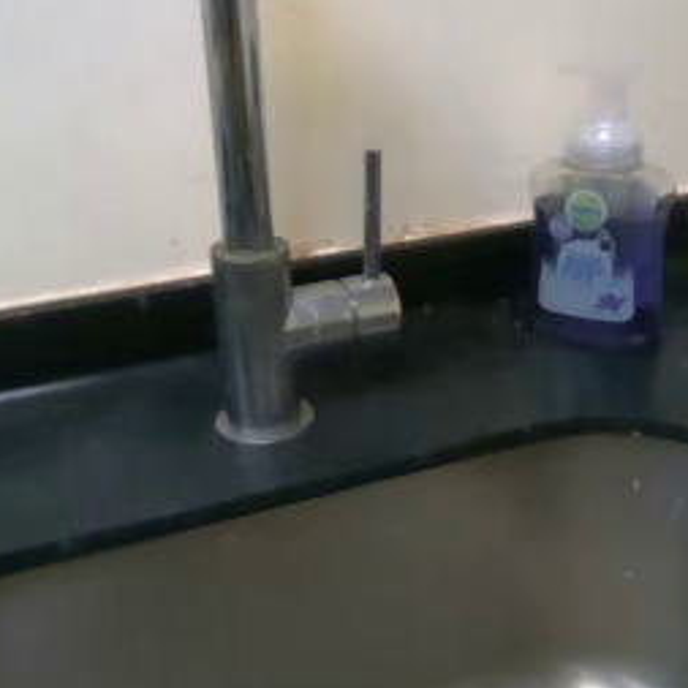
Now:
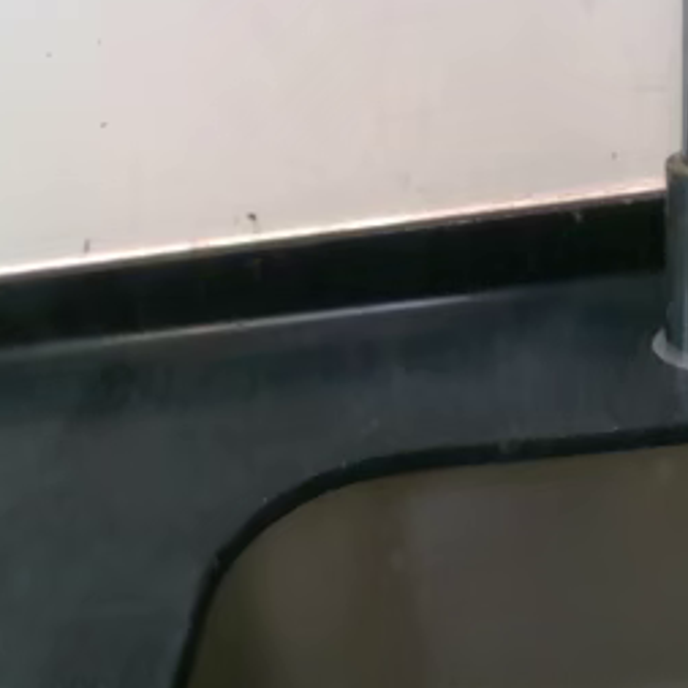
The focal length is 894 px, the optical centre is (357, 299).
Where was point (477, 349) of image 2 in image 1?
[43, 444]
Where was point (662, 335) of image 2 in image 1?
[223, 413]
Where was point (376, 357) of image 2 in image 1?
out of view
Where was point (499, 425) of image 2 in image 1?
[61, 522]
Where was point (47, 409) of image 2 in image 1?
out of view
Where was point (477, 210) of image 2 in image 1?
[41, 300]
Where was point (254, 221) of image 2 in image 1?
out of view
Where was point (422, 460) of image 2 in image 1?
out of view
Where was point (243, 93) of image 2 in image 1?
out of view
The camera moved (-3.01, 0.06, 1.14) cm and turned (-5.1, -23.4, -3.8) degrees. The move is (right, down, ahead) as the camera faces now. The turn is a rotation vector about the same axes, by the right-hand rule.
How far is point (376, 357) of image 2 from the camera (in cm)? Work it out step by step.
In image 1: out of view, so can't triangulate
Estimated depth ≈ 44.9 cm
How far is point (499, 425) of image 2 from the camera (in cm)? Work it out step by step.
In image 1: (61, 522)
Lens distortion: small
With the camera's turn undone = (61, 522) rotated by (5.1, 23.4, 3.8) degrees = (428, 422)
Parallax in x = 428 - 499 = -71 px
Pixels from centre = 428 - 357 = 71 px
Depth = (focal length · move right - pixels from centre · move ahead) / parallax = (894 · (-3.01) - 71 · 1.14) / (-71) = (-2690.94 - 80.94) / (-71) = -2771.88 / (-71) = 39.0 cm
